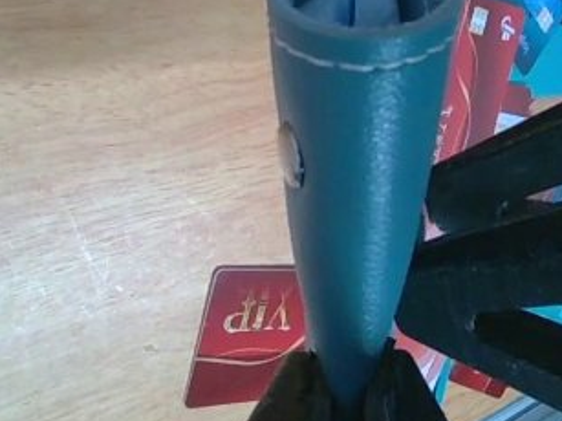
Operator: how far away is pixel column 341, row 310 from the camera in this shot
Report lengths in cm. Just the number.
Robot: 7.5
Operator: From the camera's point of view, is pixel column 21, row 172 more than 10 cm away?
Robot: Yes
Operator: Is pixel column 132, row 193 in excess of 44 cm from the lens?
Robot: No
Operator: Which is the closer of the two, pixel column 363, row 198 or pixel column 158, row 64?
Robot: pixel column 363, row 198
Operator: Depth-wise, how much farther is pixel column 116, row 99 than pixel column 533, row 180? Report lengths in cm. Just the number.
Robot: 9.6
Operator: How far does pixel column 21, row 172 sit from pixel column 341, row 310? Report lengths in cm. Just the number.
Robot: 15.6
